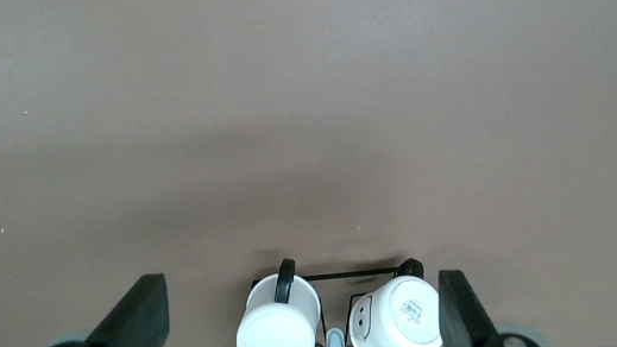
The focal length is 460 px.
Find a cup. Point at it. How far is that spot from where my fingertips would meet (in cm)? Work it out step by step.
Where the fingertips would meet: pixel (304, 279), depth ~ 16.4 cm
Cup: pixel (282, 313), depth ~ 50.7 cm
Ahead = object depth - fingertip depth = 50.7 - 16.4 = 34.3 cm
Right of the fingertips ~ -4.7 cm
Down from the fingertips ~ 16.2 cm
Straight-line distance = sqrt(ahead**2 + right**2 + down**2) = sqrt(34.3**2 + (-4.7)**2 + 16.2**2) = 38.2 cm
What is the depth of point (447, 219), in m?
0.65
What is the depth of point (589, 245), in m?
0.66
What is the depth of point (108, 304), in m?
0.66
